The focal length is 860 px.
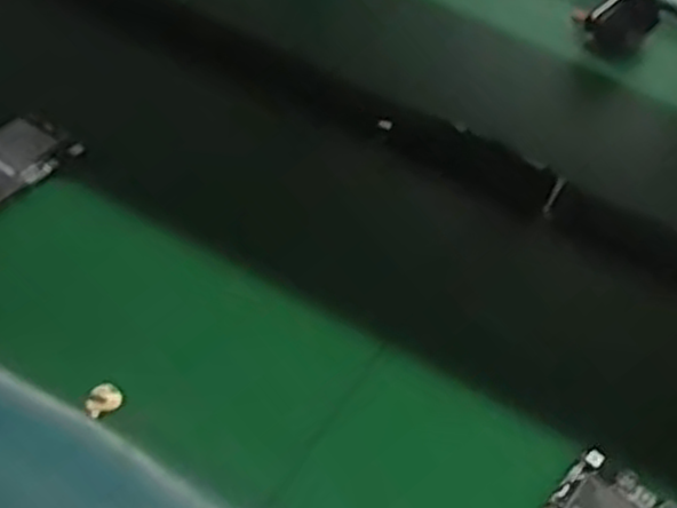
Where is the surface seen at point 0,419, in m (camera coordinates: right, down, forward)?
(-0.173, 0.086, 0.484)

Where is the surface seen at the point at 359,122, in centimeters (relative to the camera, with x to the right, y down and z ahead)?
(1.9, -10.5, 69.1)

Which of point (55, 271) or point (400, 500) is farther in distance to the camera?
point (55, 271)

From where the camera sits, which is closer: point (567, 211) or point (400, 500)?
point (400, 500)

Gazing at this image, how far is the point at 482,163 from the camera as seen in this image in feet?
2.142

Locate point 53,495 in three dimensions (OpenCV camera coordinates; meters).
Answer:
(-0.141, 0.122, 0.464)

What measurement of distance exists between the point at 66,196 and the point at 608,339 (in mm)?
408

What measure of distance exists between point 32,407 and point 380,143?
1.056 feet

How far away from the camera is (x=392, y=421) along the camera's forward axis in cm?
52.2

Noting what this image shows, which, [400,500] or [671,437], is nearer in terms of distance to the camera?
[400,500]

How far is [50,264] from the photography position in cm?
59.1

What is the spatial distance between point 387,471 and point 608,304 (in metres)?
0.242

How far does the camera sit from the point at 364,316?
2.183ft

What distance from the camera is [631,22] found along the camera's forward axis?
2.528ft

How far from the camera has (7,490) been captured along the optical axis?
1.527ft

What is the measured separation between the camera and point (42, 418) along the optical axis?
485 mm

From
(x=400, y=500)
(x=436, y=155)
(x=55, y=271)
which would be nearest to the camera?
(x=400, y=500)

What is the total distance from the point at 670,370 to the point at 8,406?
0.450 metres

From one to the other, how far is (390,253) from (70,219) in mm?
225

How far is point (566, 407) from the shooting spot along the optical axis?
656 millimetres

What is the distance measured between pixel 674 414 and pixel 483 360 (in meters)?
0.153

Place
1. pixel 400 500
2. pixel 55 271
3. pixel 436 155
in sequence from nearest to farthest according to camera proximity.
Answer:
pixel 400 500 < pixel 55 271 < pixel 436 155

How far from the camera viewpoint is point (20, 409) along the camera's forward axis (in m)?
0.487
